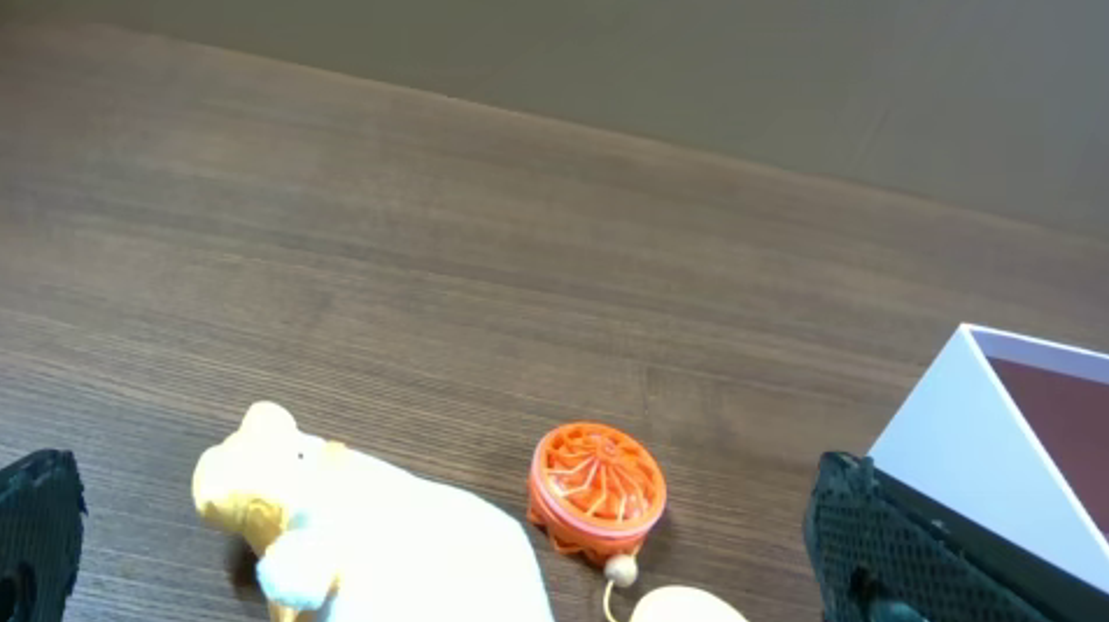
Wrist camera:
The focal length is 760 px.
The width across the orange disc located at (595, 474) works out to 5.1 centimetres.
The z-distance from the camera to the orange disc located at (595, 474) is 28.9 centimetres.
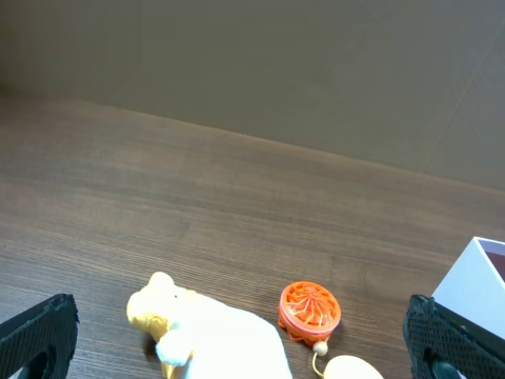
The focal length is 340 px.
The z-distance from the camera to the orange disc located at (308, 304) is 28.9 centimetres.
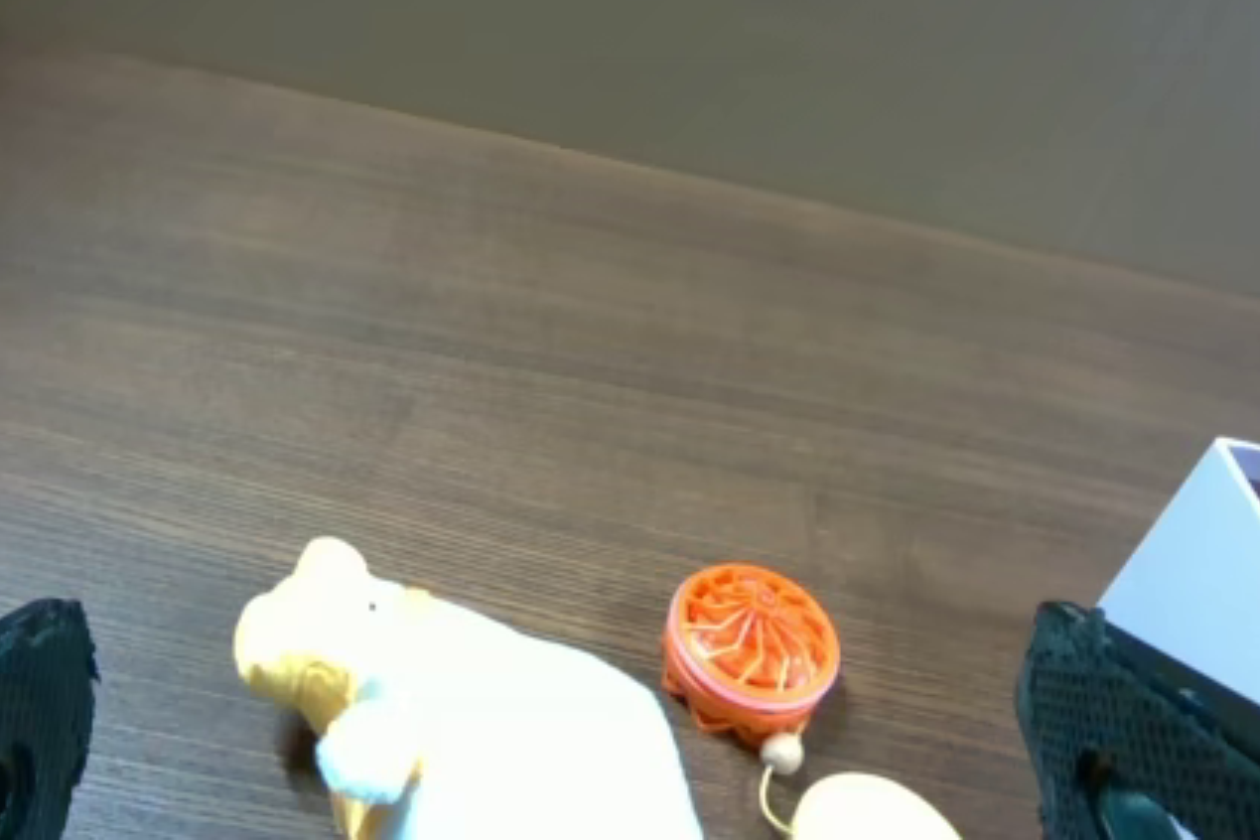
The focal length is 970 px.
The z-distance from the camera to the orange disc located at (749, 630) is 28.9 centimetres.
